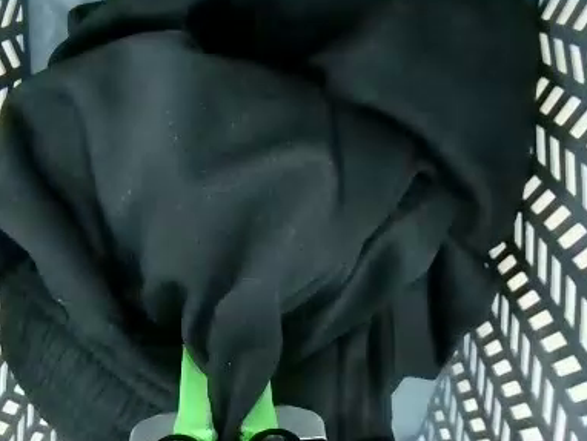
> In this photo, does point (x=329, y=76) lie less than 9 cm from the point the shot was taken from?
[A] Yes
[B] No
B
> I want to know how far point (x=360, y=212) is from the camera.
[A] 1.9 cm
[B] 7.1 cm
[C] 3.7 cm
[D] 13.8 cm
D
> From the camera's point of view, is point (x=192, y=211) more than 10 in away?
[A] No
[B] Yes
A
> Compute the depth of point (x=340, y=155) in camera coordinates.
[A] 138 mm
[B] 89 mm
A
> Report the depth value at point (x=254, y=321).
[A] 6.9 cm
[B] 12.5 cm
B
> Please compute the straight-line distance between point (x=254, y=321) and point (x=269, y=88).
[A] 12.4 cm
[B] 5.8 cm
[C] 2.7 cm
B
